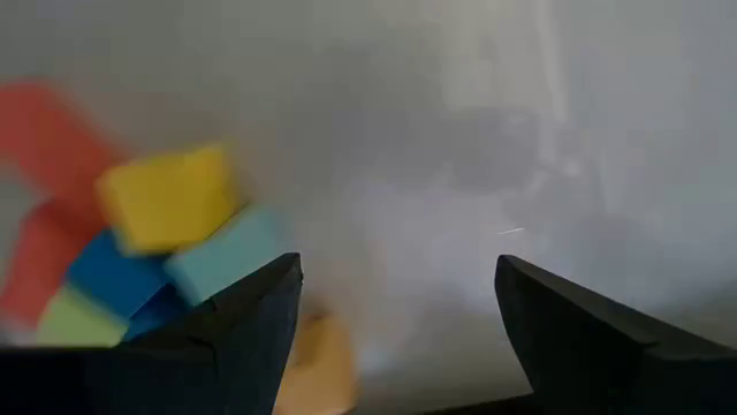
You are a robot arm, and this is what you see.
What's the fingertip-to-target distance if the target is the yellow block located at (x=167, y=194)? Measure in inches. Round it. 3 in
